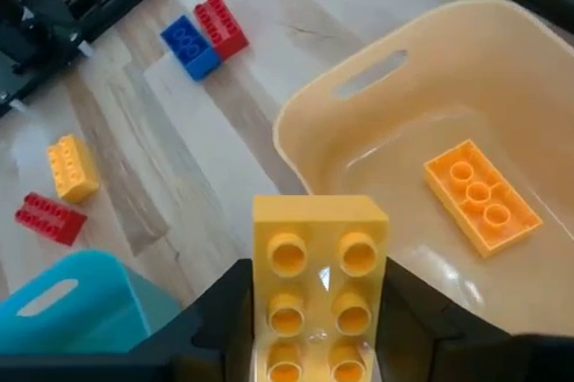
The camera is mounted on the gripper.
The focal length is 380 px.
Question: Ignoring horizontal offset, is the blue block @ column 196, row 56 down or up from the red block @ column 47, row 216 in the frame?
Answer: up

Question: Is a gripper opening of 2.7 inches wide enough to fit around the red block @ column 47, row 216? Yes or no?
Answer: yes

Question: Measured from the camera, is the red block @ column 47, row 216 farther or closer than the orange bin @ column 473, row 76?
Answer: farther

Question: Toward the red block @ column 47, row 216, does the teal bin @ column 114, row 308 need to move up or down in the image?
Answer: up

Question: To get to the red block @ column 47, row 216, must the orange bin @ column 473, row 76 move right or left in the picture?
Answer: left

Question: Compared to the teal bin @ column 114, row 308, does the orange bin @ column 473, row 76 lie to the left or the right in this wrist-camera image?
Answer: right

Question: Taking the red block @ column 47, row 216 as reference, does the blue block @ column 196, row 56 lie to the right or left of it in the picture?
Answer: right

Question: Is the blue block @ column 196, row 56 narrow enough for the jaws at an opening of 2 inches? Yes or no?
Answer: yes

